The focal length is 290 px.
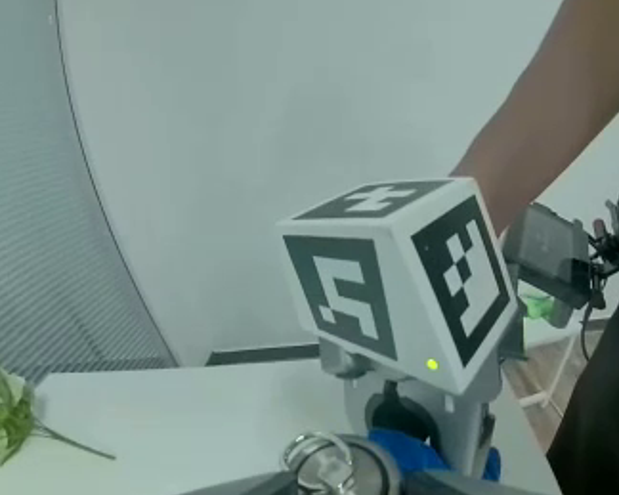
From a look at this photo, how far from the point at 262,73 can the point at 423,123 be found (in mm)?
530

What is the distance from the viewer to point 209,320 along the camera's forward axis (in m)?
1.195

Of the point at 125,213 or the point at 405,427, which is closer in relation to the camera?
the point at 405,427

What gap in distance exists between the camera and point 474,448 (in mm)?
103

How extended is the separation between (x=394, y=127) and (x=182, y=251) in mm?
868

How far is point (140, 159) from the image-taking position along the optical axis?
986 millimetres

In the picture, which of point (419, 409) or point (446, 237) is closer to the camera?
point (446, 237)

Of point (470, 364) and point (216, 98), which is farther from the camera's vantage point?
point (216, 98)

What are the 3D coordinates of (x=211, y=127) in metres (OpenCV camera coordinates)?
(-0.322, -0.403, 0.958)

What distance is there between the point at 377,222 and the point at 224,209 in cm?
102.4

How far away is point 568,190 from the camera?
0.899 metres

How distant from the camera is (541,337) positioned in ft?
2.384

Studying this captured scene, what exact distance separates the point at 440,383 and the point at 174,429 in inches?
12.86

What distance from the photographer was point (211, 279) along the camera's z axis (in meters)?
1.135

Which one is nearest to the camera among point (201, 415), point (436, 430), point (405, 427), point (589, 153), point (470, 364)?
point (470, 364)

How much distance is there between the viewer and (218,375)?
0.356 m

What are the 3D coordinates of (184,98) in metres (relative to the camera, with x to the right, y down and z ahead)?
(-0.408, -0.500, 0.929)

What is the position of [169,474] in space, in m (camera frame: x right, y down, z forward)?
(-0.154, 0.219, 0.223)

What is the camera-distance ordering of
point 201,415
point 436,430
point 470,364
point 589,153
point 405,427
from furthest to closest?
point 589,153 → point 201,415 → point 405,427 → point 436,430 → point 470,364

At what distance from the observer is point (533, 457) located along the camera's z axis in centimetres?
16.7

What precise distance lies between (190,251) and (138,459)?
914mm

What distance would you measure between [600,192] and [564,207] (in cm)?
20.1

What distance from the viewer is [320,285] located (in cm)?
11.6
